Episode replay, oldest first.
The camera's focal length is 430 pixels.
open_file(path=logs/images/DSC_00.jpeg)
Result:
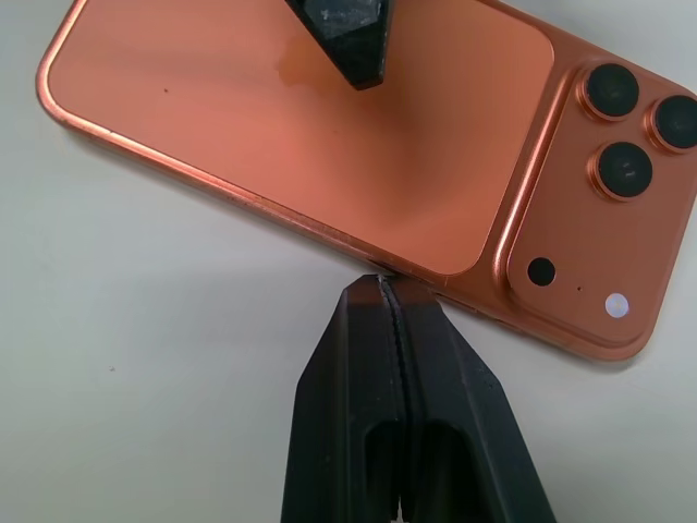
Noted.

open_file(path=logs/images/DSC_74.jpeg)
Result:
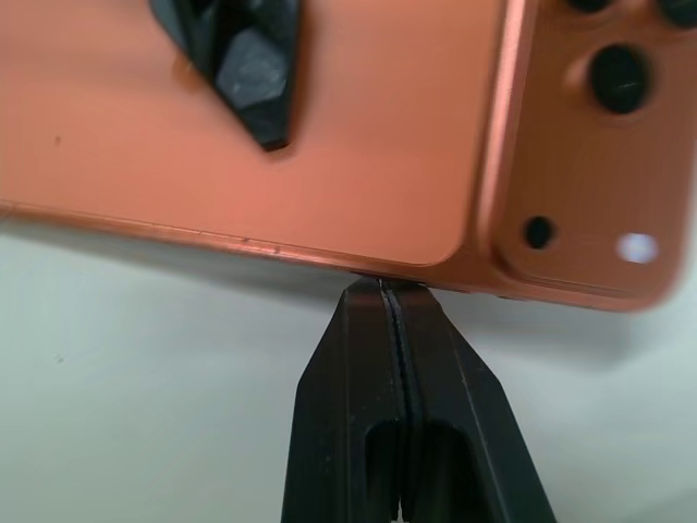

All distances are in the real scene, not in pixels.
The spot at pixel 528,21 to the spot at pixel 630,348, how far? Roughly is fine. About 78 mm
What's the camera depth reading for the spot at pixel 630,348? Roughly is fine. About 103 mm
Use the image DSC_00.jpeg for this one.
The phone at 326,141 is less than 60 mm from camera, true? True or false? False
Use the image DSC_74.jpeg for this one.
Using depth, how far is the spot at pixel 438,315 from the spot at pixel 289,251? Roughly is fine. About 32 mm
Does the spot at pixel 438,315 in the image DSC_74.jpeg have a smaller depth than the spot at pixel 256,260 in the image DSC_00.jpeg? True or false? True
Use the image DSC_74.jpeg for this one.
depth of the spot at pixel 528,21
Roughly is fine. About 79 mm
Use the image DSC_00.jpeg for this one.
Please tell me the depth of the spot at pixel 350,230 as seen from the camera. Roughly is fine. About 90 mm
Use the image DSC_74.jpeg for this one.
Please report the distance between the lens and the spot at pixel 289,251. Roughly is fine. About 87 mm
